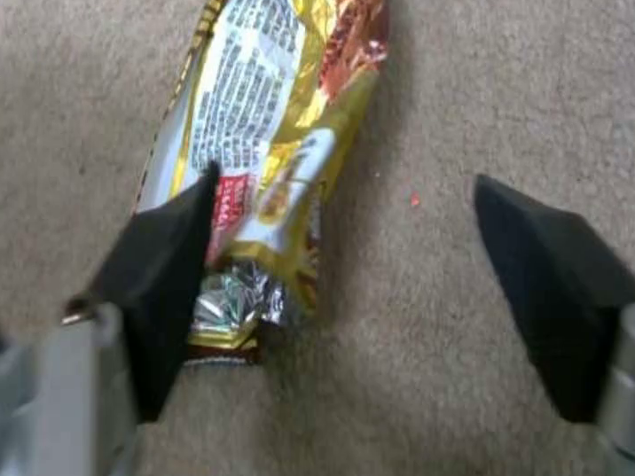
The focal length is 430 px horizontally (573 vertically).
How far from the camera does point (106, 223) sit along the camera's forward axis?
177 millimetres

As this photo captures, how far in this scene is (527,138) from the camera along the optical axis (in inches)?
6.00

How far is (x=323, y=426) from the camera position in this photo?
0.465 ft

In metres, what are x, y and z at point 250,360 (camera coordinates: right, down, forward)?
(-0.023, 0.031, 0.149)

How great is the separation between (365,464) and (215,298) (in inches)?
2.44

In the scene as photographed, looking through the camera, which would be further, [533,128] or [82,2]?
[82,2]

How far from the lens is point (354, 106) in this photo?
14.8 centimetres

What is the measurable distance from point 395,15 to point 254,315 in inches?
4.25

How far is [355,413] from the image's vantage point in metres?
0.141

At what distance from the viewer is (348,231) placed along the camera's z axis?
0.157 metres

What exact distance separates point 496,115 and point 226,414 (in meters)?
0.124

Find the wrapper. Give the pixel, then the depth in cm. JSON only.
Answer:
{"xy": [281, 97], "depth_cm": 15.8}

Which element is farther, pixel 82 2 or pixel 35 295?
pixel 82 2

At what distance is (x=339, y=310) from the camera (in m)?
0.150

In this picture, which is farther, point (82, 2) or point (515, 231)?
point (82, 2)

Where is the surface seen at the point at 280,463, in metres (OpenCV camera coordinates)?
(-0.012, 0.054, 0.142)

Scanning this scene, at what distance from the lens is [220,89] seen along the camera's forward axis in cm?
16.1
